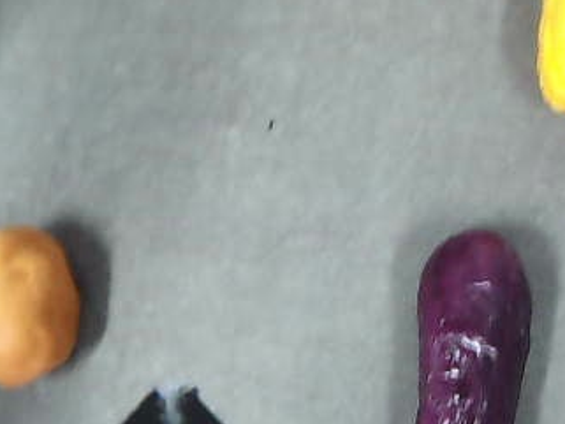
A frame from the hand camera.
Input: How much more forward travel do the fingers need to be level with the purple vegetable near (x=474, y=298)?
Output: Approx. 0.175 m.
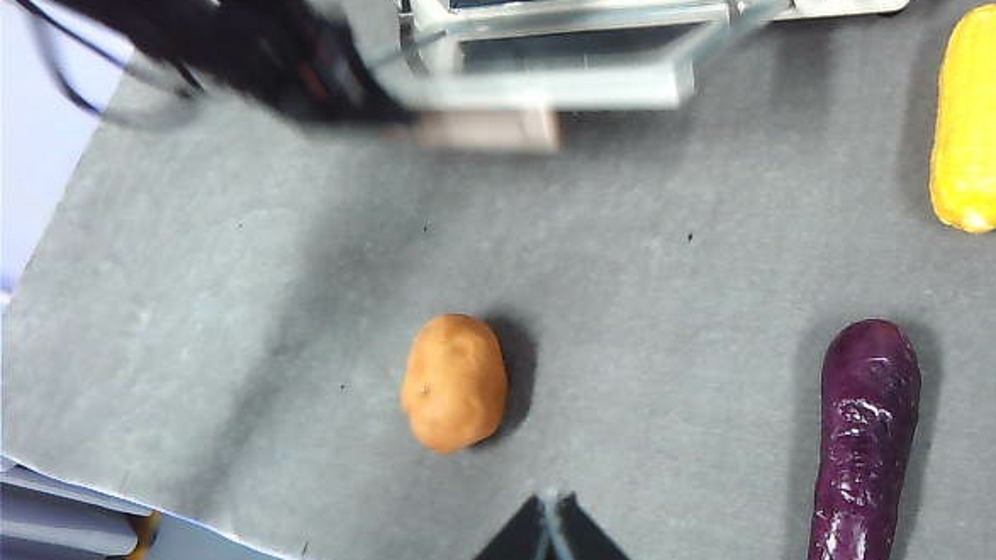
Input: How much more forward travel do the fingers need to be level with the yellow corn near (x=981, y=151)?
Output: Approx. 0.266 m.
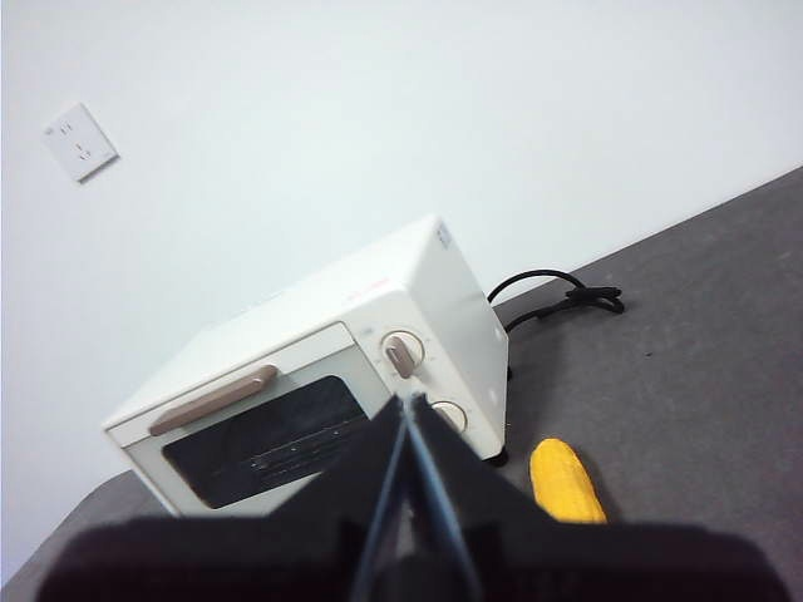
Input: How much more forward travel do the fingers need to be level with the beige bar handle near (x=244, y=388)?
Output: Approx. 0.303 m.
